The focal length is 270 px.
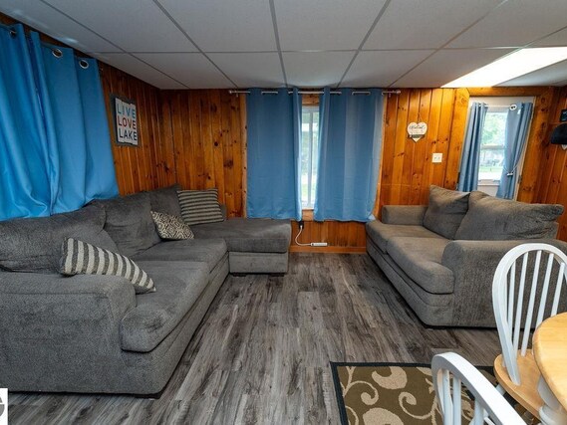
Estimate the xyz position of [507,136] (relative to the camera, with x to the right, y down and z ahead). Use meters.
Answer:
(2.79, -0.94, 3.30)

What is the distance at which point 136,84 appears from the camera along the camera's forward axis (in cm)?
297

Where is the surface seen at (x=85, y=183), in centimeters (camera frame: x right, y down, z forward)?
(-160, -23, 218)

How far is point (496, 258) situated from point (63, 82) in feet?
11.2

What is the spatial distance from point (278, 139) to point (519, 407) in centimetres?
307

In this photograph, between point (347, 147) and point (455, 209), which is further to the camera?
point (347, 147)

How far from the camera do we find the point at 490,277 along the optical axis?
194 cm

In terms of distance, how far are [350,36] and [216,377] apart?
2.39 m

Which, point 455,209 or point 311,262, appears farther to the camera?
point 311,262

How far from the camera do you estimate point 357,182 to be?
137 inches

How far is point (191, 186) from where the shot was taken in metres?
3.65

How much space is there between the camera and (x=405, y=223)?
3371 millimetres

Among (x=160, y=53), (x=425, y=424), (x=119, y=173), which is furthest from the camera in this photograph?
(x=119, y=173)

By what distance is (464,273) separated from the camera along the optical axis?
1.96 metres

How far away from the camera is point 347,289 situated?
2.73m

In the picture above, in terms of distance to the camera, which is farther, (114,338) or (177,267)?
(177,267)

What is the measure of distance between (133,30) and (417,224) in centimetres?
339

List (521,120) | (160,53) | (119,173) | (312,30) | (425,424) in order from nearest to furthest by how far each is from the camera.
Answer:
(425,424) < (312,30) < (160,53) < (119,173) < (521,120)

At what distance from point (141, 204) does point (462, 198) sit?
3.22 metres

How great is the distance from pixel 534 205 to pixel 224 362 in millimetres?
2557

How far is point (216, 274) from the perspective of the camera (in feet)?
8.12

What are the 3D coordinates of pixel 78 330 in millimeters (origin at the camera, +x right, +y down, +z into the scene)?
(-1051, 607, 1382)

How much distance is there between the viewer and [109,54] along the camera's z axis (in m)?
2.22
